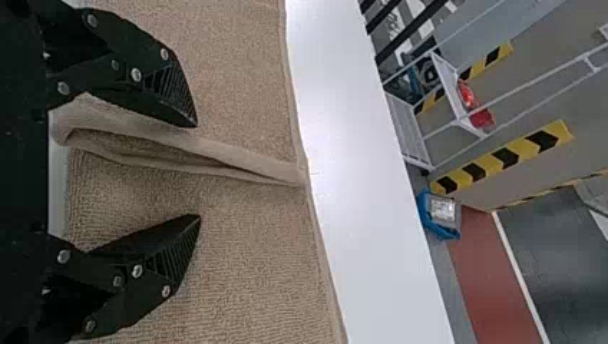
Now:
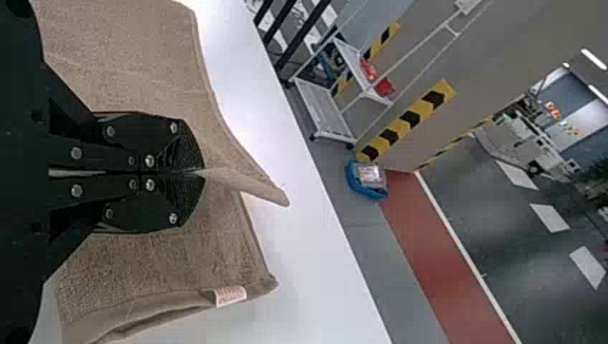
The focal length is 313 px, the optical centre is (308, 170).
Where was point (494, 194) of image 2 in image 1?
[581, 250]
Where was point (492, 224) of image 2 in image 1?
[575, 288]
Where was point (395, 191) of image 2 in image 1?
[467, 230]
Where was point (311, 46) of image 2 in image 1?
[401, 56]
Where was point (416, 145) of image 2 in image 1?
[503, 186]
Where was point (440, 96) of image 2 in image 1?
[552, 139]
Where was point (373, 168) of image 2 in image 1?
[448, 204]
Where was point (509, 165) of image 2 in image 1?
[603, 216]
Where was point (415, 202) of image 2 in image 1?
[487, 248]
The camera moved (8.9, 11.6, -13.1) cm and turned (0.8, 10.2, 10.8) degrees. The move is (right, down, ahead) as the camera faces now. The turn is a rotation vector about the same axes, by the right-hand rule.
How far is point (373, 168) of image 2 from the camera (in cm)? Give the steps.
In image 1: (448, 204)
Lens distortion: small
Corrected for the turn = (448, 204) rotated by (-0.8, -10.2, -10.8) degrees = (390, 186)
Shift in y = 186 - 168 = 18 px
Pixels from centre = 186 - 170 = 16 px
Depth = (focal length × move down - pixels from centre × move ahead) / shift = (313 × 11.6 - 16 × (-13.1)) / 18 = (3630.8 - (-209.6)) / 18 = 3840.4 / 18 = 213.4 cm
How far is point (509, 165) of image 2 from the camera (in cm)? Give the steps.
In image 1: (603, 216)
Lens distortion: small
Corrected for the turn = (603, 216) rotated by (-0.8, -10.2, -10.8) degrees = (516, 170)
Shift in x = 516 - 509 = 7 px, too small to triangulate
Estimated depth ≈ 630.6 cm
